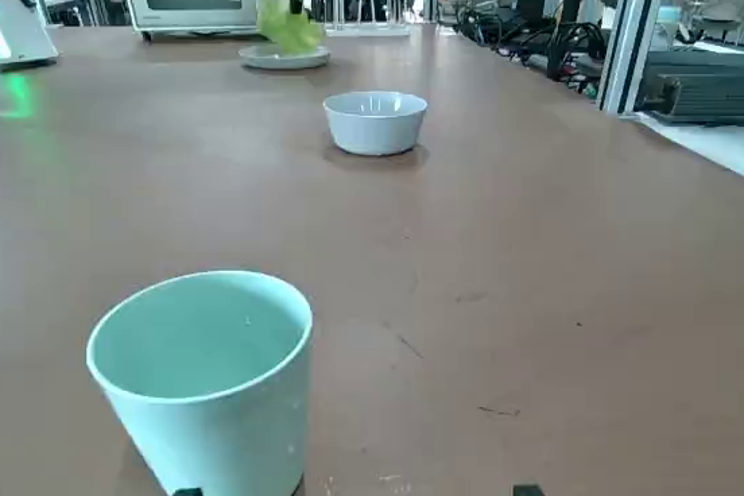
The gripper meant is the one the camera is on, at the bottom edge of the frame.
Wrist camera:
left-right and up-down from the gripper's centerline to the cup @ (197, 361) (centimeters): left by 7.7, then up by 2.2
